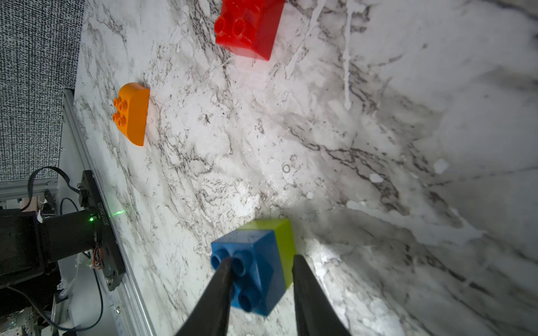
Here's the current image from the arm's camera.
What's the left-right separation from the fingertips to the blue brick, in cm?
Left by 0.6 centimeters.

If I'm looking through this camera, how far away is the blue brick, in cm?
8.7 centimeters.

